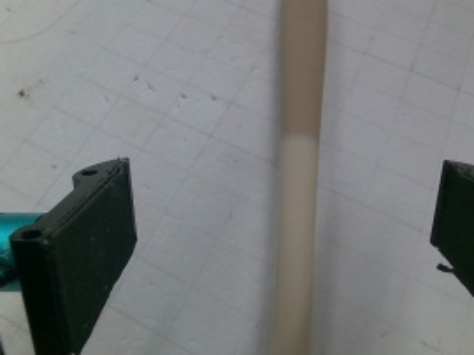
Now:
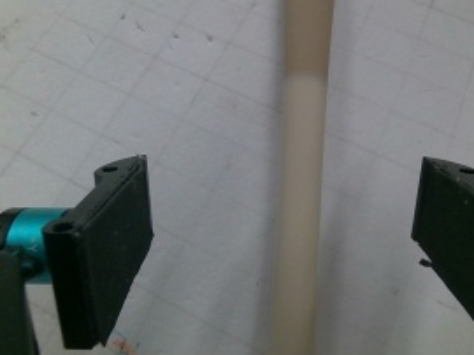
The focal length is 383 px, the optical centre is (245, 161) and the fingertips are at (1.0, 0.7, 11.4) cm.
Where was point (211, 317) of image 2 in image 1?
out of view
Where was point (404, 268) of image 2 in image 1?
[391, 310]
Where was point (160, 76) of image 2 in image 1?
[169, 132]
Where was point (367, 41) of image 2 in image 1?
[355, 101]
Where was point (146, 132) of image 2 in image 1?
[156, 184]
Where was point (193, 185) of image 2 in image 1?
[199, 233]
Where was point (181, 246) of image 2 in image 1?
[188, 291]
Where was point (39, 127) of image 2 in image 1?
[58, 179]
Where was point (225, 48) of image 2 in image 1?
[228, 107]
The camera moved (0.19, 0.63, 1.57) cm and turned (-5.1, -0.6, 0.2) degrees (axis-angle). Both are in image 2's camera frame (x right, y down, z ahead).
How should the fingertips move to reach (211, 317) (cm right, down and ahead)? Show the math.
Match in image 1: out of view, so can't triangulate
Depth by eye ≈ 12.2 cm
Right of the camera = (x − centre x) × depth ÷ focal length = (211 − 245) × 12.2 ÷ 383 = -1.1 cm
Down from the camera = (y − centre y) × depth ÷ focal length = (317 − 161) × 12.2 ÷ 383 = 5.0 cm
Offset = (right, down, depth) − fingertips = (-1.1, 5.0, 12.2) − (1.0, 0.7, 11.4) = (-2.1, 4.3, 0.8) cm
Would the fingertips close on that exact spot? no
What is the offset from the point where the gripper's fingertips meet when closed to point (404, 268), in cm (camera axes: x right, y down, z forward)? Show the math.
Match in image 1: (391, 310)
Lens distortion: small
Without the rotation = (391, 310) rotated by (5.1, 0.6, -0.2) degrees = (392, 272)
Parallax in x = 392 − 404 = -12 px
Pixels from centre = 392 − 245 = 147 px
Depth = (focal length × move right − pixels from centre × move ahead) ÷ parallax = (383 × 0.19 − 147 × 1.57) ÷ (-12) = (72.77 − 230.79) ÷ (-12) = -158.02 ÷ (-12) = 13.2 cm
Right of the camera = (x − centre x) × depth ÷ focal length = (404 − 245) × 13.2 ÷ 383 = 5.5 cm
Down from the camera = (y − centre y) × depth ÷ focal length = (268 − 161) × 13.2 ÷ 383 = 3.7 cm
Offset = (right, down, depth) − fingertips = (5.5, 3.7, 13.2) − (1.0, 0.7, 11.4) = (4.5, 3.0, 1.8) cm
Would the fingertips close on that exact spot? no
